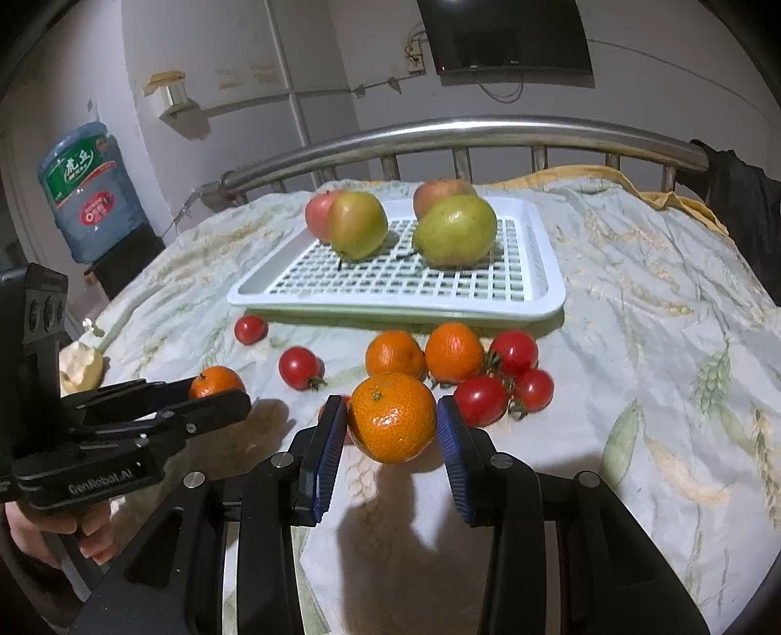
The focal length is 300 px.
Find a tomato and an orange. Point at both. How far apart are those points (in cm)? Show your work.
Tomato: at (481, 397), depth: about 15.6 cm
Orange: at (391, 415), depth: about 11.3 cm
Difference in the image plane: about 5.0 cm
Depth difference = 15.6 - 11.3 = 4.3 cm
Distance = sqrt(difference in the image plane^2 + depth difference^2) = sqrt(5.0^2 + 4.3^2) = 6.6 cm
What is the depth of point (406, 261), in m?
0.317
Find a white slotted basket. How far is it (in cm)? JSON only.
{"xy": [516, 283], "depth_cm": 24.7}
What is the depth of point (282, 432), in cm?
18.3
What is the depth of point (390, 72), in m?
1.129
